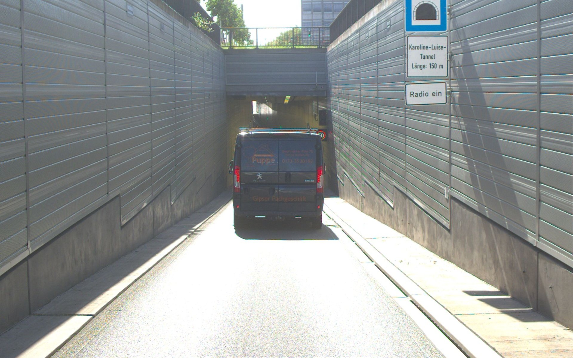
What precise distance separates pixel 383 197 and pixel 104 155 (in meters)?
13.5

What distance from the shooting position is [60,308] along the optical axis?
1038 centimetres

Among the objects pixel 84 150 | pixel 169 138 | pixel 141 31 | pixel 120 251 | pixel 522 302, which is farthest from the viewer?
pixel 169 138

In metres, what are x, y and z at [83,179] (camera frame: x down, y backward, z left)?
(0.04, -12.12, 2.38)

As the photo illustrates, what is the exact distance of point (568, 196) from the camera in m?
8.93

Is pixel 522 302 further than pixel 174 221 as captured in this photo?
No

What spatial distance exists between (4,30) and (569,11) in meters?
4.84

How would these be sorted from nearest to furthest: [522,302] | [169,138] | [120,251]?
[522,302] → [120,251] → [169,138]

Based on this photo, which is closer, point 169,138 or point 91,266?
point 91,266

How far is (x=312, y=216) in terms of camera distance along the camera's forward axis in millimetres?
21918

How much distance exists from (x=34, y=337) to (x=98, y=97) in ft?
16.6

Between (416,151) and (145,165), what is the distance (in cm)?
514

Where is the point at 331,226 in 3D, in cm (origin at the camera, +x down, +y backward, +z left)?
(118, -2365, -108)

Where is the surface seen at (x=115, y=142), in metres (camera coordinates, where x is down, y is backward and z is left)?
(-0.47, -14.45, 2.40)

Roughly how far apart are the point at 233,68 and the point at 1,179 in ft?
129

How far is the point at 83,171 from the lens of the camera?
1216 centimetres

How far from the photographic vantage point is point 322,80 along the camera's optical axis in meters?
49.4

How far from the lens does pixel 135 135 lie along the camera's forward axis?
53.3ft

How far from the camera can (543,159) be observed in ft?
32.3

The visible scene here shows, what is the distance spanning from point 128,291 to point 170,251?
5.15 meters

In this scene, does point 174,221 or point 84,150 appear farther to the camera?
point 174,221

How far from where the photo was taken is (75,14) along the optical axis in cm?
1175

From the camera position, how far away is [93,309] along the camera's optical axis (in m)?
10.2
